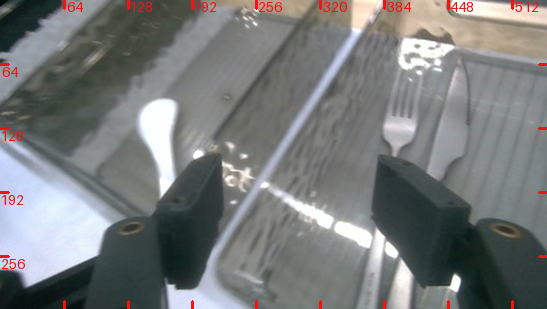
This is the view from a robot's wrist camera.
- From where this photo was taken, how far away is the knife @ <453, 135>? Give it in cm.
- ~20.9 cm.
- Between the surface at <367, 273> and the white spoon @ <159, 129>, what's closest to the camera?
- The surface at <367, 273>.
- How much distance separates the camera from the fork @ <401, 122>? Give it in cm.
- ~22.4 cm.
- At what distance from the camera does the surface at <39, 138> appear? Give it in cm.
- ~25.3 cm.
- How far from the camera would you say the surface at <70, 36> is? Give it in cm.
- ~25.0 cm.
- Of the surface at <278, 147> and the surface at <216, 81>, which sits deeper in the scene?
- The surface at <216, 81>.
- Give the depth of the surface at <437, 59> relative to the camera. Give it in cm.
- ~24.6 cm.
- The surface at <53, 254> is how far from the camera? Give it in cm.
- ~23.5 cm.
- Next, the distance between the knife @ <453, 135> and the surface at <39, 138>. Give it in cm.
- ~35.1 cm.
